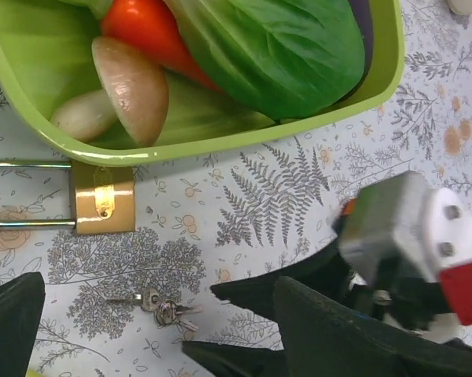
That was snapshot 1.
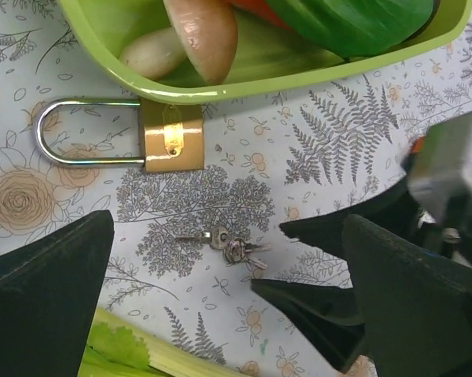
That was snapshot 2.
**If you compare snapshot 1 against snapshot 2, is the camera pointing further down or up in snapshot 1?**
up

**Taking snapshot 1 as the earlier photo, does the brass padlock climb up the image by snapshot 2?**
yes

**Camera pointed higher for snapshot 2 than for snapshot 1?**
no

